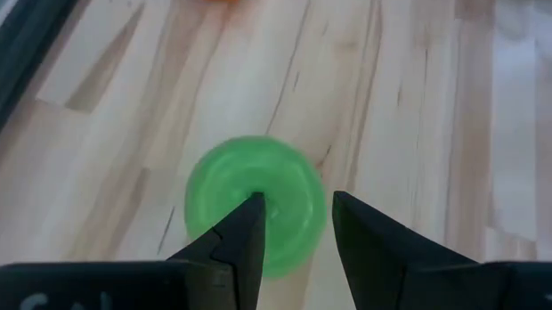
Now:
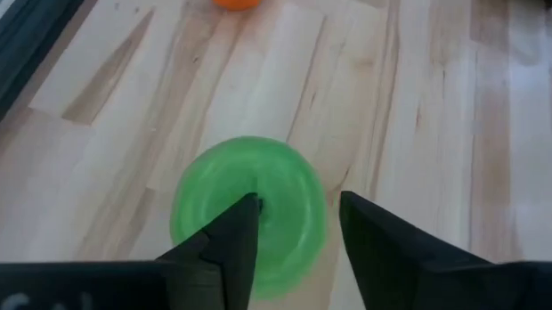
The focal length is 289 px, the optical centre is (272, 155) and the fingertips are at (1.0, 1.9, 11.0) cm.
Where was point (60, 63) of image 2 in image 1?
[63, 56]
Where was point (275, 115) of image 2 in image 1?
[261, 98]
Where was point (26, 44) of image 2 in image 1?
[30, 40]
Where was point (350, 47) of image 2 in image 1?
[332, 29]
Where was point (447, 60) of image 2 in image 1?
[430, 37]
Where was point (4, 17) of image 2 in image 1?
[11, 15]
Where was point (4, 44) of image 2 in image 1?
[11, 40]
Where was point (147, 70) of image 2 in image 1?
[141, 59]
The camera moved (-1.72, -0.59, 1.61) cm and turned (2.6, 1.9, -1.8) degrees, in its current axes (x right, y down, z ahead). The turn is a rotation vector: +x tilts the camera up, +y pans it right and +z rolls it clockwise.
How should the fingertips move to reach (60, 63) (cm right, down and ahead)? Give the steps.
Same point in image 1: (63, 56)
Lens distortion: small
Corrected for the turn = (63, 56) rotated by (-2.6, -1.9, 1.8) degrees = (54, 62)
Shift in x = 54 − 60 = -6 px, too small to triangulate
Depth by eye ≈ 19.5 cm
Right of the camera ≈ -14.5 cm
Down from the camera ≈ -6.3 cm
From the fingertips = (right, down, depth) − fingertips = (-14.5, -6.3, 19.5) − (1.0, 1.9, 11.0) = (-15.5, -8.2, 8.5) cm
Would the fingertips close on that exact spot? no
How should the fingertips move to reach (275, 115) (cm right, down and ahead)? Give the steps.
Same point in image 1: (261, 98)
Lens distortion: small
Corrected for the turn = (261, 98) rotated by (-2.6, -1.9, 1.8) degrees = (253, 111)
Shift in x = 253 − 275 = -22 px
Pixels from centre = 253 − 272 = -19 px
Depth = (focal length × move right − pixels from centre × move ahead) ÷ shift = (289 × (-1.72) − (-19) × 1.61) ÷ (-22) = (-497.08 − (-30.59)) ÷ (-22) = -466.49 ÷ (-22) = 21.2 cm
Right of the camera = (x − centre x) × depth ÷ focal length = (275 − 272) × 21.2 ÷ 289 = 0.2 cm
Down from the camera = (y − centre y) × depth ÷ focal length = (115 − 155) × 21.2 ÷ 289 = -2.9 cm
From the fingertips = (right, down, depth) − fingertips = (0.2, -2.9, 21.2) − (1.0, 1.9, 11.0) = (-0.8, -4.8, 10.2) cm
Would the fingertips close on that exact spot? no
